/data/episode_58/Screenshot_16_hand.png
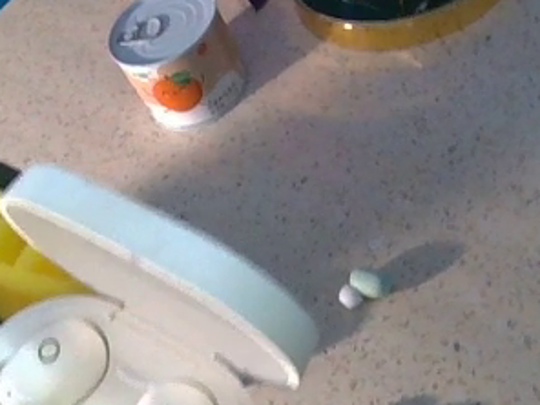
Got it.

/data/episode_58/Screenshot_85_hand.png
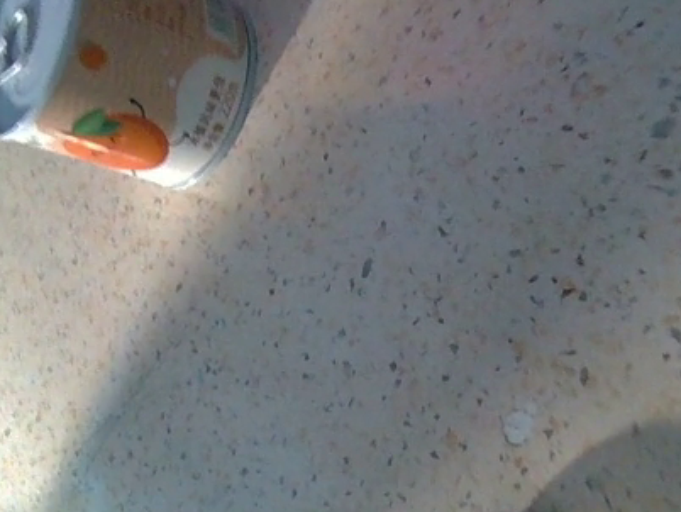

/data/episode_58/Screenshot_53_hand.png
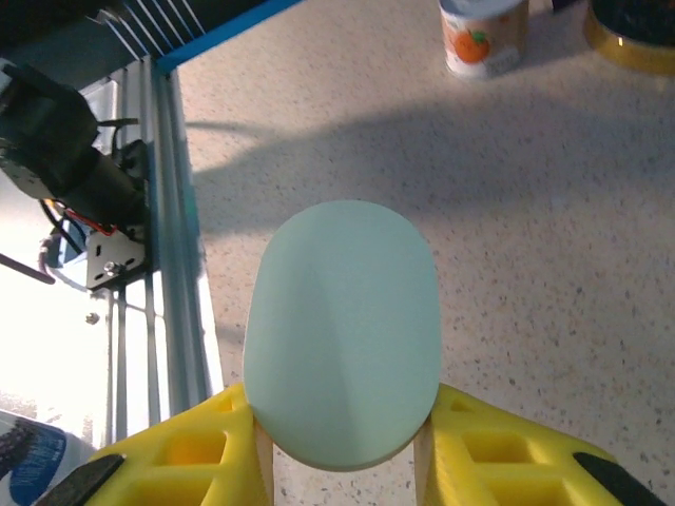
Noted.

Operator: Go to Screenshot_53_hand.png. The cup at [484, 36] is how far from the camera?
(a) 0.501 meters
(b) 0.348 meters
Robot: b
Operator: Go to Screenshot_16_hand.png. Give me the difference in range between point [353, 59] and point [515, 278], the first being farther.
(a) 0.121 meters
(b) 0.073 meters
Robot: a
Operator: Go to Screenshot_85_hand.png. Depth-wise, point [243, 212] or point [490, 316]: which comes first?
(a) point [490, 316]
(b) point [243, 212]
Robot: a
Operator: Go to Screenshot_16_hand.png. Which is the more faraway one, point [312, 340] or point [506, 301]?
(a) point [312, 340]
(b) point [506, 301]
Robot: b
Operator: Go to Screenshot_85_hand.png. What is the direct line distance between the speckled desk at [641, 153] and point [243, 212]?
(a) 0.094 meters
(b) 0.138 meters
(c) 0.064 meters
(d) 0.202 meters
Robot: b
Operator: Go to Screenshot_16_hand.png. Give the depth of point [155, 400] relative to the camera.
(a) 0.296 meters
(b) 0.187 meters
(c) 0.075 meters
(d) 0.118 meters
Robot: d
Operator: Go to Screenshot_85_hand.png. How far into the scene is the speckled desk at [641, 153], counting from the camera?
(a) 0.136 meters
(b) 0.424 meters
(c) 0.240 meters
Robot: a
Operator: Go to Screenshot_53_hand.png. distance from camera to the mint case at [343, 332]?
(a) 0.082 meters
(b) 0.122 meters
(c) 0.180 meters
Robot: a
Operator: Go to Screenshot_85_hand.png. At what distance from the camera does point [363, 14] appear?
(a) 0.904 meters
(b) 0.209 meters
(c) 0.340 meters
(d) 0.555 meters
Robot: b
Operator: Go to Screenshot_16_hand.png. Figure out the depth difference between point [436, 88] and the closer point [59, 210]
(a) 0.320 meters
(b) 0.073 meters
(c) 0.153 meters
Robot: a
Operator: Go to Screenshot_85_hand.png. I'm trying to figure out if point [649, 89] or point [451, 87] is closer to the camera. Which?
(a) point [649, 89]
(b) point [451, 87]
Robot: a
